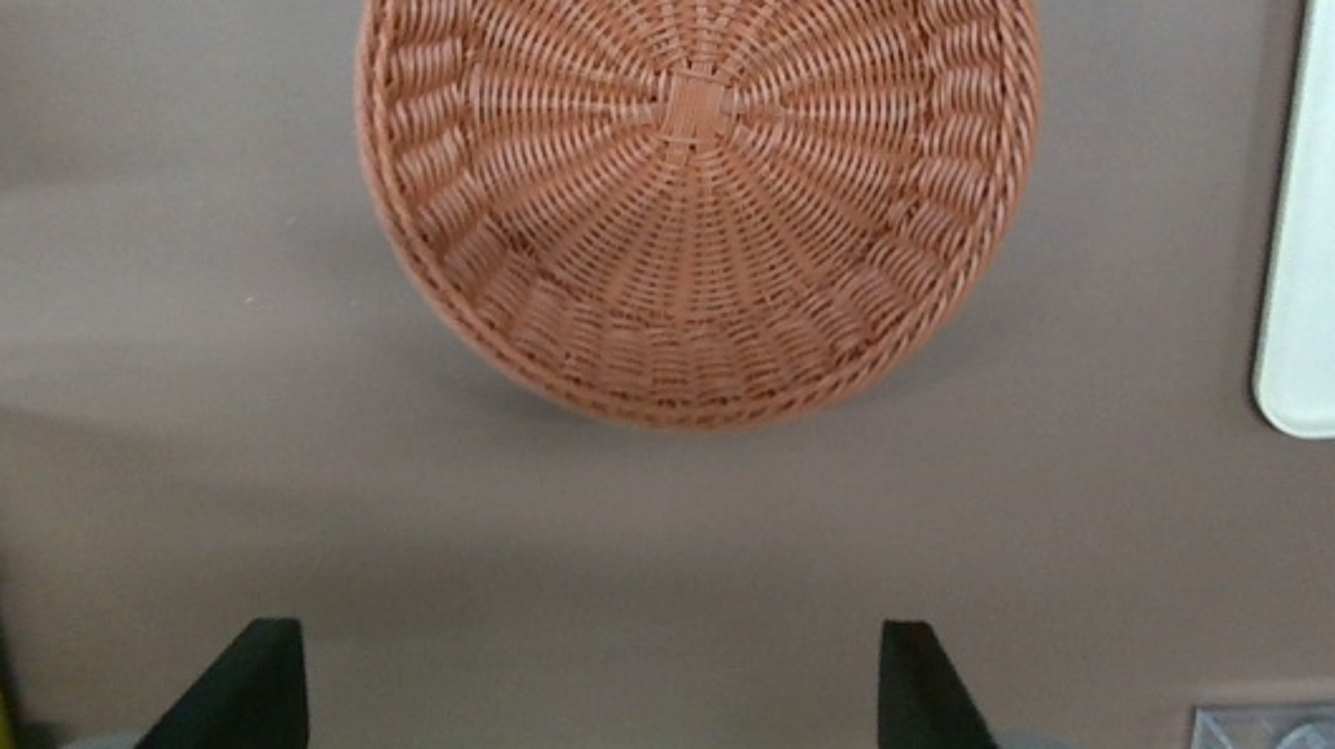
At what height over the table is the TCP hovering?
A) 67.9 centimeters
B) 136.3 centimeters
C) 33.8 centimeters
C) 33.8 centimeters
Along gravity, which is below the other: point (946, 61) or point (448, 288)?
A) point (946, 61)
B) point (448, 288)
A) point (946, 61)
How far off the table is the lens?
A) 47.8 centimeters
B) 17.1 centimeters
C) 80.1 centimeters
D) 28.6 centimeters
A) 47.8 centimeters
